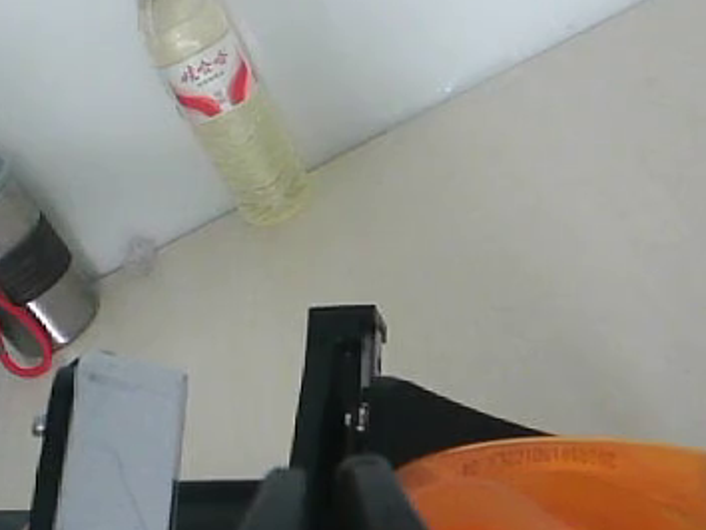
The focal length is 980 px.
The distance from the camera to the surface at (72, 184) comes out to 78.3 centimetres.
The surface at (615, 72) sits 75.3 centimetres from the camera.
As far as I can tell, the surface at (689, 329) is 51.0 centimetres from the camera.
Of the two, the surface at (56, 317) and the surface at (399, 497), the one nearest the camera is the surface at (399, 497).
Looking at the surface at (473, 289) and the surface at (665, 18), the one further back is the surface at (665, 18).
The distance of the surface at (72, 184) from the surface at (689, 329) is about 49.1 centimetres.
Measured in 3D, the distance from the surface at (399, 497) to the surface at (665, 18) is 75.6 centimetres.
